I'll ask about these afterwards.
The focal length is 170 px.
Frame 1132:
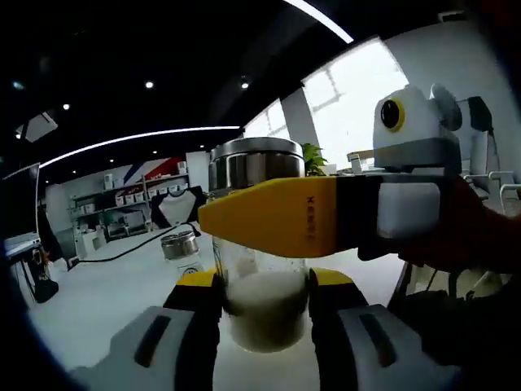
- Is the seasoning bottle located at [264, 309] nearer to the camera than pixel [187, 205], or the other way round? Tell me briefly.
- The seasoning bottle located at [264, 309], by the look of it.
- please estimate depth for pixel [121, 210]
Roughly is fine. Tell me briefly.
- It's roughly 3.5 m from the lens.
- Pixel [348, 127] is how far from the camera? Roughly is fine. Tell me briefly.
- The depth is 2.1 m.
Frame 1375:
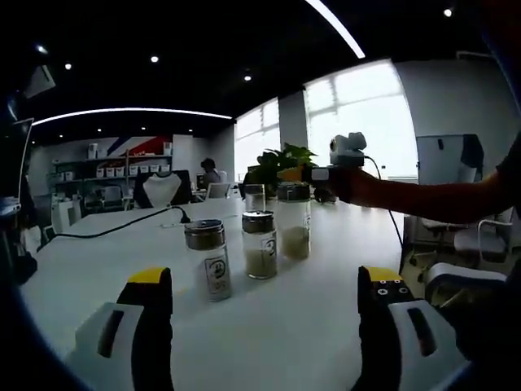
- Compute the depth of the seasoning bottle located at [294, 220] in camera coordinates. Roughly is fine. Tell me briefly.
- Roughly 0.3 m.
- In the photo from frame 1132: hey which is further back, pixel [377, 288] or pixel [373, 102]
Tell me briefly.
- I think pixel [373, 102].
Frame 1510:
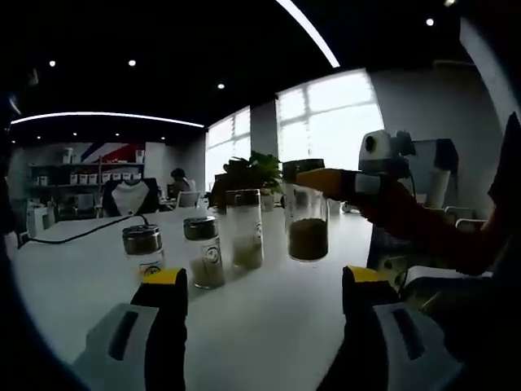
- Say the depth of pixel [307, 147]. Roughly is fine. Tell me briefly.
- Around 2.5 m.
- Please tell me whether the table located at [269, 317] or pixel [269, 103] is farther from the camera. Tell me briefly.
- Pixel [269, 103] lies farther out.
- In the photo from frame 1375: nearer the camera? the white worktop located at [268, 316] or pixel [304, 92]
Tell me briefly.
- The white worktop located at [268, 316] is nearer the lens.
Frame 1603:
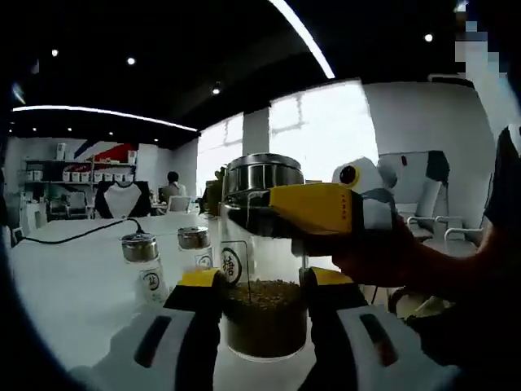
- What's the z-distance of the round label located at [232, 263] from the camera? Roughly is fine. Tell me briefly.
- Its depth is about 0.1 m.
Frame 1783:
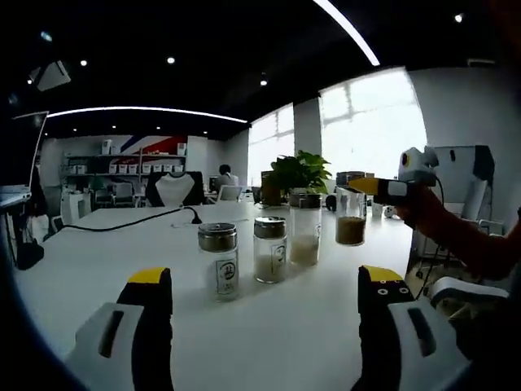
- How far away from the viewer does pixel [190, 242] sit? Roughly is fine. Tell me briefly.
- It's roughly 0.4 m from the lens.
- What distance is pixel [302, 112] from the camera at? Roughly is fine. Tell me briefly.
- Somewhere near 2.9 m.
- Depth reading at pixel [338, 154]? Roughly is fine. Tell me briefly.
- About 2.5 m from the camera.
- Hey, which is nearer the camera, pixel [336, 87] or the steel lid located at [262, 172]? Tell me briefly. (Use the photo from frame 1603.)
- The steel lid located at [262, 172] is closest.
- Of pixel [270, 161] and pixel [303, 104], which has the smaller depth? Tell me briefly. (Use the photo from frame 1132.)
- Pixel [270, 161] is closer to the camera.
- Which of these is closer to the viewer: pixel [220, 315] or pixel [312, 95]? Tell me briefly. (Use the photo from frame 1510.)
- Pixel [220, 315] sits closer.
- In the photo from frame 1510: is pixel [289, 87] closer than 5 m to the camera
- Yep.
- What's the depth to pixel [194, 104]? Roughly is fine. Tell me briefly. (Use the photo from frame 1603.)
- Roughly 3.1 m.
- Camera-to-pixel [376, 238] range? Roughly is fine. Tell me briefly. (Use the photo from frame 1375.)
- Approximately 0.3 m.
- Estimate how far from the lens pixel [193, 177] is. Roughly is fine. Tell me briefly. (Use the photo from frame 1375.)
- The depth is 4.9 m.
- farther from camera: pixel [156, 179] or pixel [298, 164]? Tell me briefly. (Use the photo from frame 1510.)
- Pixel [156, 179], by depth.
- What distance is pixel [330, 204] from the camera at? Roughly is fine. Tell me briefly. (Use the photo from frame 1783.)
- It's roughly 0.9 m from the lens.
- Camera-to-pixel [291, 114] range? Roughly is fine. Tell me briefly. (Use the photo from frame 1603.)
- The depth is 2.6 m.
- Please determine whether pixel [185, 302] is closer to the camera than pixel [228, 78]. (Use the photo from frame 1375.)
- Yep.
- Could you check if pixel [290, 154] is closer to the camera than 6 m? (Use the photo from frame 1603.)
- Yep.
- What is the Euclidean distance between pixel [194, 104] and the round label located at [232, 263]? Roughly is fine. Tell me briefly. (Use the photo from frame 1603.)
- My estimate is 3.9 m.
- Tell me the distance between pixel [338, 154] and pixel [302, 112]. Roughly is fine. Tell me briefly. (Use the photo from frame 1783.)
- Best guess: 1.1 m.
